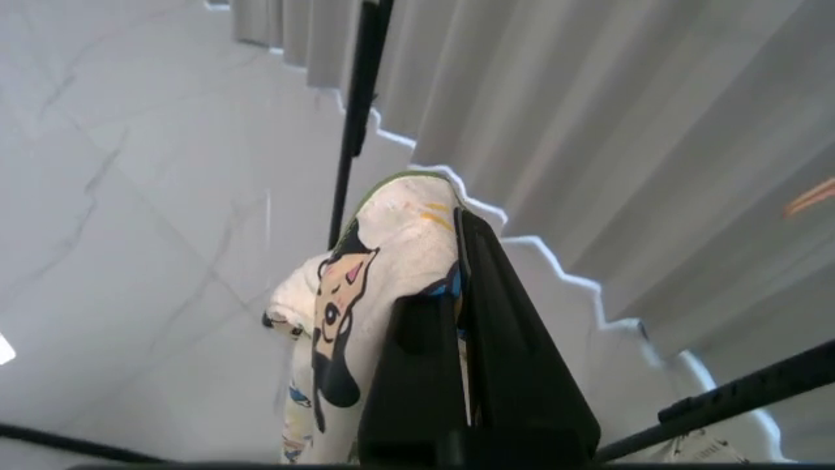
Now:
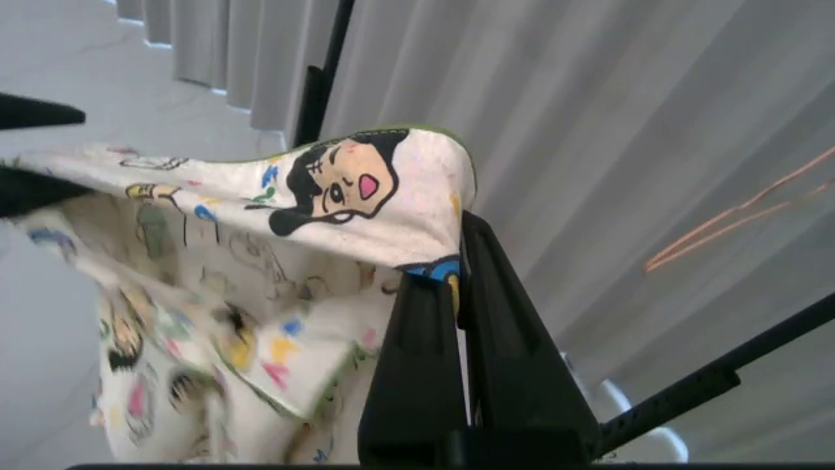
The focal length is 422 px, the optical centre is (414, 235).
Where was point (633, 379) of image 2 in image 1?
[718, 351]
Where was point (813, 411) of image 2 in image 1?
out of view
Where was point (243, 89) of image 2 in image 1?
[298, 47]
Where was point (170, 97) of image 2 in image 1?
[230, 59]
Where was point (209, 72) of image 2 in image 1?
[266, 31]
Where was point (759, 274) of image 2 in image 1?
out of view
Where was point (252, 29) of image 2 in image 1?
out of view
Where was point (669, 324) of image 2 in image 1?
[769, 291]
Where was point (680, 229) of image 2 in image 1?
[792, 181]
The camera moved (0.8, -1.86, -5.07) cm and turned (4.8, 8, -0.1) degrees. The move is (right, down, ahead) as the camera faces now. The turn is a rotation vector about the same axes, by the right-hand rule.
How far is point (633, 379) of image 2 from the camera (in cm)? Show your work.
In image 1: (718, 351)
Lens distortion: small
Without the rotation = (718, 351) rotated by (-4.8, -8, 0.1) degrees = (642, 379)
Parallax in x = 642 − 633 = 9 px, too small to triangulate
Depth by eye ≈ 128.4 cm
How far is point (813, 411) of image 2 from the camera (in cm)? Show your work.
In image 1: out of view, so can't triangulate
Depth by eye ≈ 101.5 cm
